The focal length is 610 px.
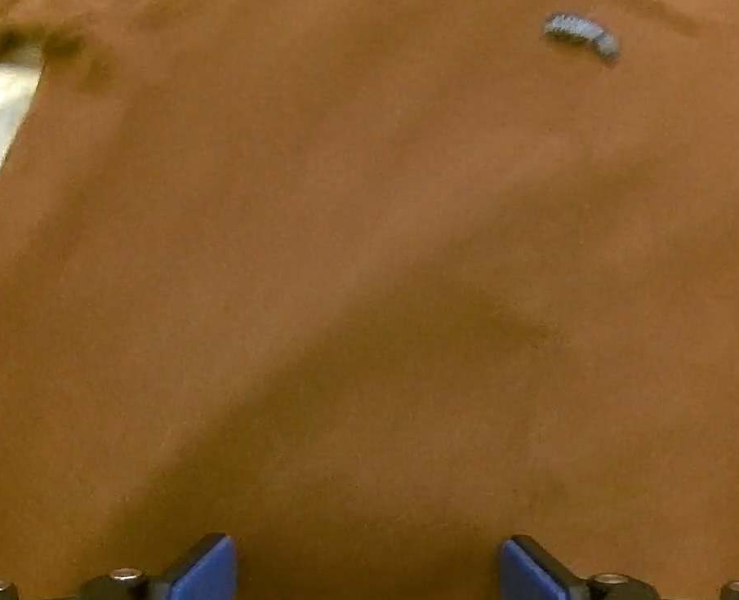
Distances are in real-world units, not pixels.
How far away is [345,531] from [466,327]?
7.0cm

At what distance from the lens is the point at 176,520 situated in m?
0.158

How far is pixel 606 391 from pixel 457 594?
7.6 centimetres

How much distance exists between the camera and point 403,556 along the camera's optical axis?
155mm

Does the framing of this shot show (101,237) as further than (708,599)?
Yes

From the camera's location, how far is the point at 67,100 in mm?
221

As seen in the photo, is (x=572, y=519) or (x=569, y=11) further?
(x=569, y=11)

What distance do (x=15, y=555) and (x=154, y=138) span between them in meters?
0.151

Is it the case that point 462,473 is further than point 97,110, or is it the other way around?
point 97,110

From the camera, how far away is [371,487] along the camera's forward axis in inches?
6.40

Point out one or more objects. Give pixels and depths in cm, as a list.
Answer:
- brown sweater (411, 249): 19.0 cm

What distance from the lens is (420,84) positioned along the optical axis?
0.713ft

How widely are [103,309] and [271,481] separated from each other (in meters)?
0.079

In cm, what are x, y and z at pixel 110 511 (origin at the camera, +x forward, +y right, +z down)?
(15.9, -7.6, 5.9)

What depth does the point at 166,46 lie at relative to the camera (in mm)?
227

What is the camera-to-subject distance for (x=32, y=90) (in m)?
0.241

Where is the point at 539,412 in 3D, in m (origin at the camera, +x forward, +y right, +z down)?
(0.173, 0.050, 0.032)

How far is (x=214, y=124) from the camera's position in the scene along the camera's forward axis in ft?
0.693
